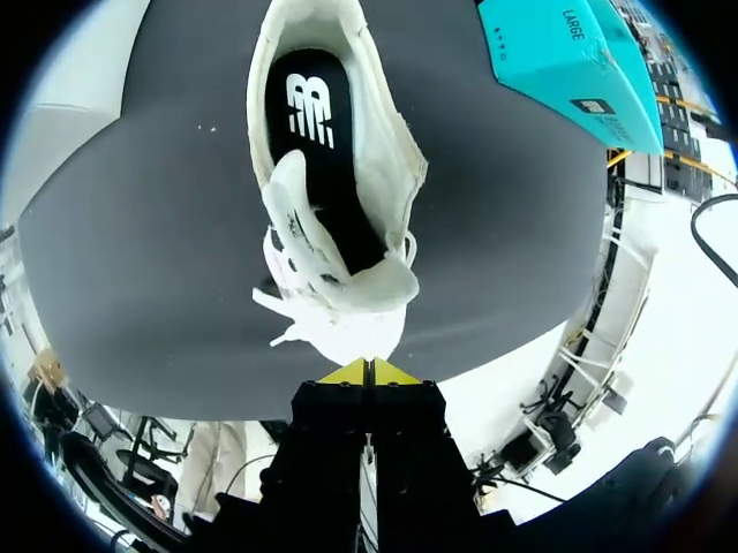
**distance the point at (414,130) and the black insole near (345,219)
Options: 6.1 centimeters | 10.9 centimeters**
10.9 centimeters

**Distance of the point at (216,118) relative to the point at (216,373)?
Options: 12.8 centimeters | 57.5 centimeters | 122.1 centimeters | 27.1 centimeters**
27.1 centimeters

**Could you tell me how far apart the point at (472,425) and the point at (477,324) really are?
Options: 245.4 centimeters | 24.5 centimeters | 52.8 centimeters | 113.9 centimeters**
245.4 centimeters

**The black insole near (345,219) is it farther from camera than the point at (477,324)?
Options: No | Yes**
No

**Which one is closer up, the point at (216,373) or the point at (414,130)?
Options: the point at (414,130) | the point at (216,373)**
the point at (414,130)

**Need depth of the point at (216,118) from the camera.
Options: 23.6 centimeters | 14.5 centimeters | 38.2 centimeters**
14.5 centimeters

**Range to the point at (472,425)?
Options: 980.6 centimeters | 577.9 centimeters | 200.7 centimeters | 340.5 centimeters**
200.7 centimeters

